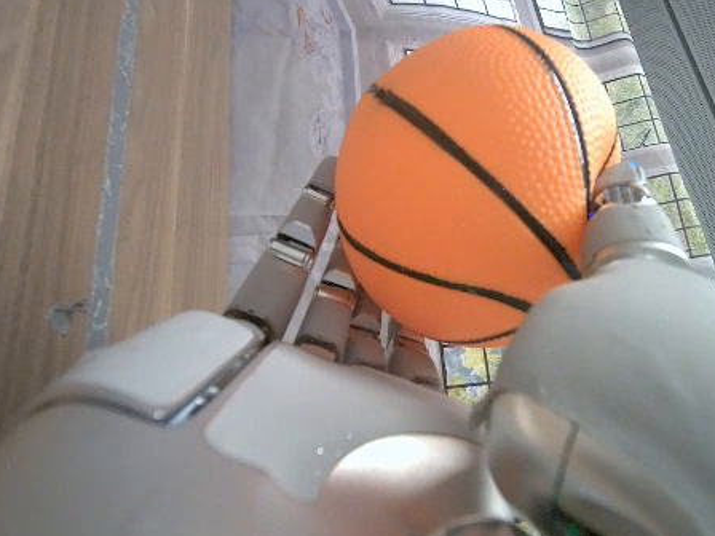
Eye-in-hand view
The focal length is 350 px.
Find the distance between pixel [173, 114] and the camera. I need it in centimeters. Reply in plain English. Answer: Estimated at 39.9 centimetres.
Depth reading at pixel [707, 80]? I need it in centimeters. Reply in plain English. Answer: Depth: 118.3 centimetres.
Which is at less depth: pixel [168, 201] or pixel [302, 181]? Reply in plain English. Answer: Closer: pixel [168, 201]
